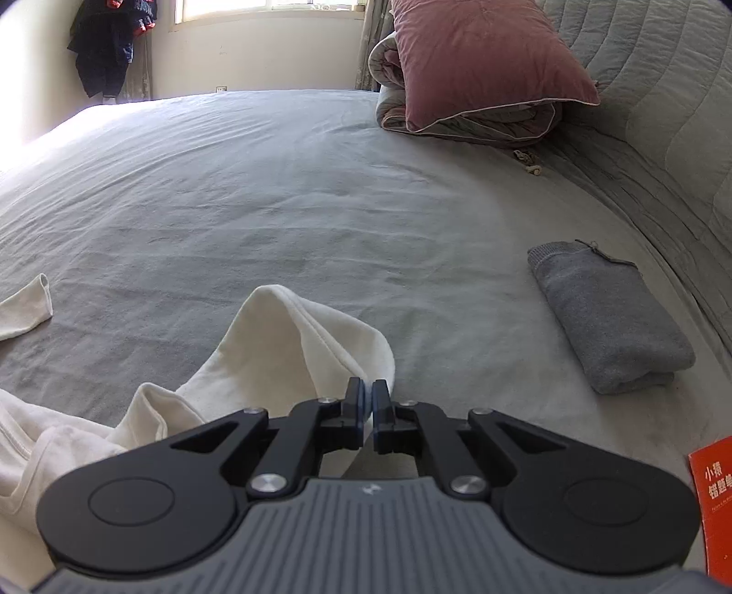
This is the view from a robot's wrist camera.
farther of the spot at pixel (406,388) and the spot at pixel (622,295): the spot at pixel (622,295)
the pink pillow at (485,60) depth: 495 mm
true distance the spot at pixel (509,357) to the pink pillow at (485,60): 560 mm
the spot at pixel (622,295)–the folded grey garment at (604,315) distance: 55 mm
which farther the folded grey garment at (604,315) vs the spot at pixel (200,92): the spot at pixel (200,92)
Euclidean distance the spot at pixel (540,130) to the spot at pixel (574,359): 700 mm
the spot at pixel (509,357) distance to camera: 281 mm
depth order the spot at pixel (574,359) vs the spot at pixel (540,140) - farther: the spot at pixel (540,140)
